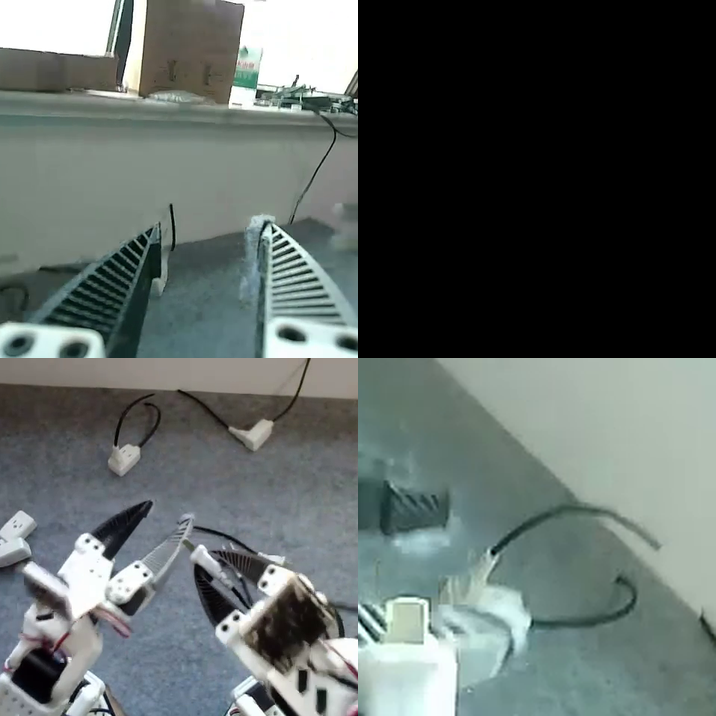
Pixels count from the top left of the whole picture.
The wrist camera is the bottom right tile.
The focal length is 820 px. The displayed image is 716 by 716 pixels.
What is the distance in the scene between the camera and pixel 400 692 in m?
0.12

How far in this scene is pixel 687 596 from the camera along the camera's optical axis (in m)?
0.60

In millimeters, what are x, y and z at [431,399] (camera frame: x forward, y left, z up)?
(621, 79, 104)

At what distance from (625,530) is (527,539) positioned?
0.09 meters

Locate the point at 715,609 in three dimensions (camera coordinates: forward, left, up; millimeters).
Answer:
(594, -125, -51)

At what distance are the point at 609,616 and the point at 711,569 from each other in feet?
0.30

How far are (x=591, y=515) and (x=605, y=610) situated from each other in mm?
90

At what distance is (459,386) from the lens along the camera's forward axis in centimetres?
64.8

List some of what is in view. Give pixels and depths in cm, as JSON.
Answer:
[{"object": "white two-prong plug", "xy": [400, 676], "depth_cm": 11.9}]

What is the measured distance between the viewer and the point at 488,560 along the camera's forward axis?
18.53 inches

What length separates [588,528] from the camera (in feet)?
1.97

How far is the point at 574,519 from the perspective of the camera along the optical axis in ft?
1.97

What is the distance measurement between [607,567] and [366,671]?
467 mm

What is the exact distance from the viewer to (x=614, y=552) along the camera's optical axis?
59.5cm

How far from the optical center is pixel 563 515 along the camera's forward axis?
0.60m
